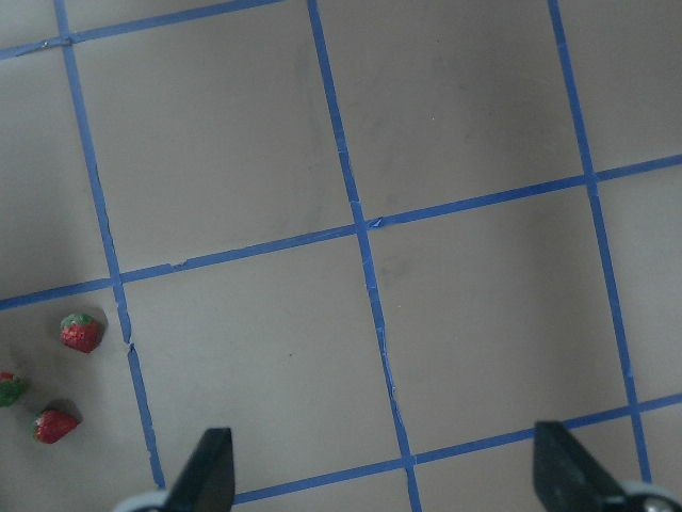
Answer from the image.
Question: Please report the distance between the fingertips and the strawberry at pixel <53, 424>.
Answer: 42 cm

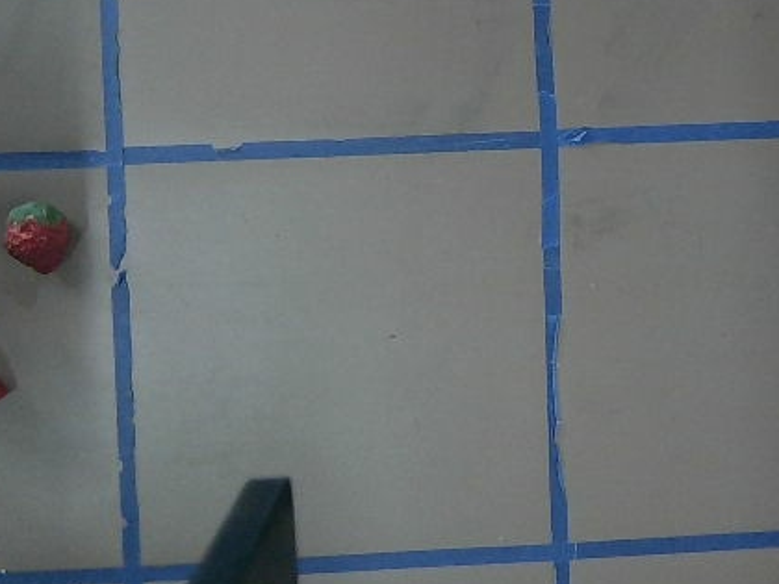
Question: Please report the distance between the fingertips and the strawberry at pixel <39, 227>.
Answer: 39 cm

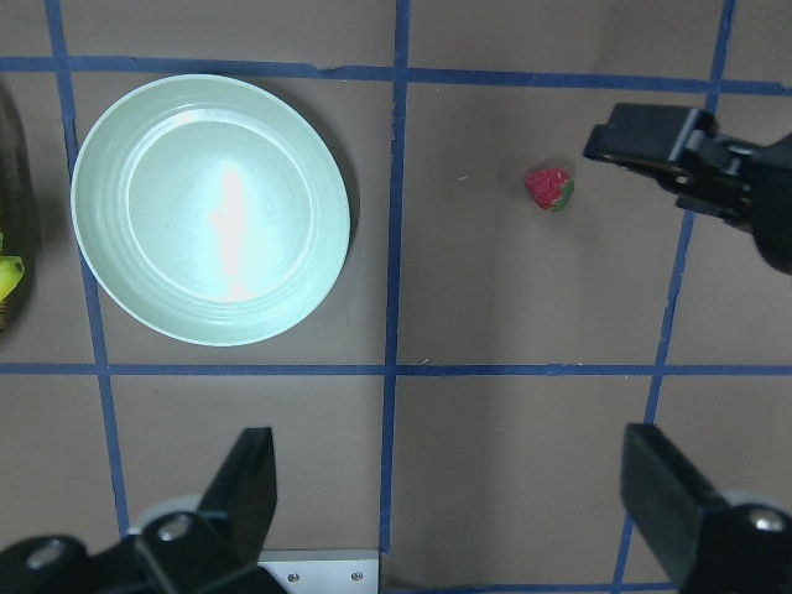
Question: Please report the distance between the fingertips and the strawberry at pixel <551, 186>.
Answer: 31 cm

